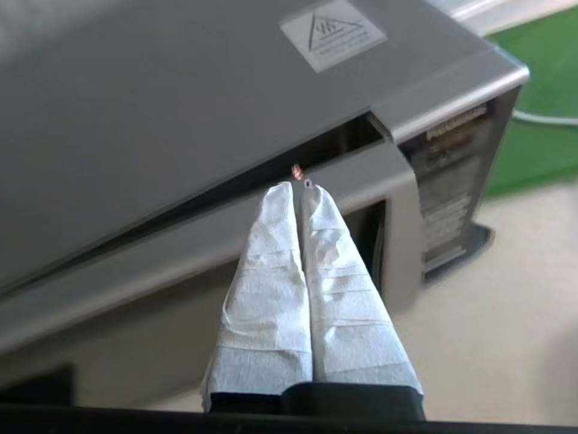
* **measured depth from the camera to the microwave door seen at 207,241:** 233 mm.
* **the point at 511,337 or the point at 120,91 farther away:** The point at 511,337.
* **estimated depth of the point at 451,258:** 468 mm.
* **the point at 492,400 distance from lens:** 405 mm.
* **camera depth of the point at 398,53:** 264 mm.
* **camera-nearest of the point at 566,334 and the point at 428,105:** The point at 428,105.
